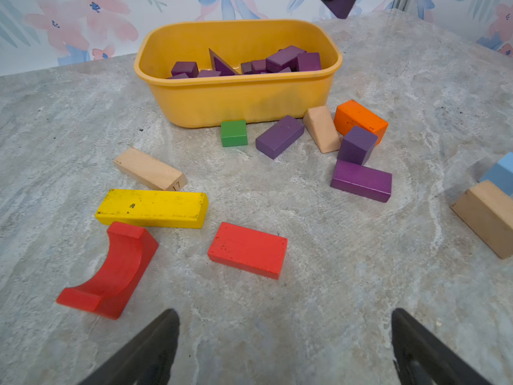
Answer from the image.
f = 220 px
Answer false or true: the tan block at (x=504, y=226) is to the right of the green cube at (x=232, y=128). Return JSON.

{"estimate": "true"}

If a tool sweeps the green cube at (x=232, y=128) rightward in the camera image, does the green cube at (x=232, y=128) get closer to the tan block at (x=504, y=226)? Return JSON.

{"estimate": "yes"}

